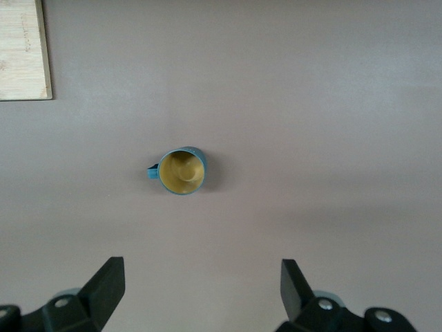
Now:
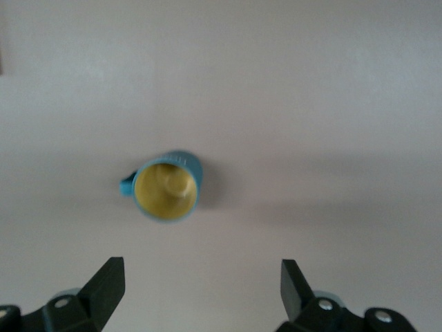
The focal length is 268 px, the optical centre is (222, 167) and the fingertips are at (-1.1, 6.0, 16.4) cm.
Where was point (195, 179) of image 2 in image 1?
[202, 161]
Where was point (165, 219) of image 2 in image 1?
[180, 194]
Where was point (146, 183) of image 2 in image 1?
[165, 170]
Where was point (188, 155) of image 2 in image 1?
[196, 149]
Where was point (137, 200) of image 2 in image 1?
[161, 180]
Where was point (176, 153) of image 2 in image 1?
[187, 147]
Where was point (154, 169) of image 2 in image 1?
[170, 160]
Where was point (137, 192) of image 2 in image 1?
[160, 174]
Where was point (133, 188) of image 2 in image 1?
[158, 170]
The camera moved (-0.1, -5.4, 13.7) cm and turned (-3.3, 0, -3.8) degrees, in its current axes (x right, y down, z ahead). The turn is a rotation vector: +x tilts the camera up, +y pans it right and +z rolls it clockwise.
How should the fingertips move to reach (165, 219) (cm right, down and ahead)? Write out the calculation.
Match in image 1: (180, 194)
Lens distortion: small
Without the rotation = (180, 194) rotated by (3.3, 0, 3.8) degrees = (179, 176)
Disparity in y = 176 - 219 = -43 px
Pixels from centre = 176 - 167 = 9 px
Depth = (focal length * move down - pixels from centre * move ahead) / disparity = (268 * (-5.4) - 9 * 13.7) / (-43) = (-1447.2 - 123.3) / (-43) = -1570.5 / (-43) = 36.5 cm
Right of the camera = (x - centre x) * depth / focal length = (165 - 222) * 36.5 / 268 = -7.8 cm
Down from the camera = (y - centre y) * depth / focal length = (219 - 167) * 36.5 / 268 = 7.1 cm
Offset = (right, down, depth) - fingertips = (-7.8, 7.1, 36.5) - (-1.1, 6.0, 16.4) = (-6.7, 1.1, 20.1) cm
Between the fingers? no
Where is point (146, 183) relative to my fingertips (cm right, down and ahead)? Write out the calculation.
Match in image 1: (165, 170)
Lens distortion: small
Without the rotation = (165, 170) rotated by (3.3, 0, 3.8) degrees = (165, 151)
Disparity in y = 151 - 183 = -32 px
Pixels from centre = 151 - 167 = -16 px
Depth = (focal length * move down - pixels from centre * move ahead) / disparity = (268 * (-5.4) - (-16) * 13.7) / (-32) = (-1447.2 - (-219.2)) / (-32) = -1228 / (-32) = 38.4 cm
Right of the camera ≈ -11.0 cm
Down from the camera ≈ 2.4 cm
Offset = (right, down, depth) - fingertips = (-11.0, 2.4, 38.4) - (-1.1, 6.0, 16.4) = (-9.9, -3.6, 22.0) cm
Between the fingers? no
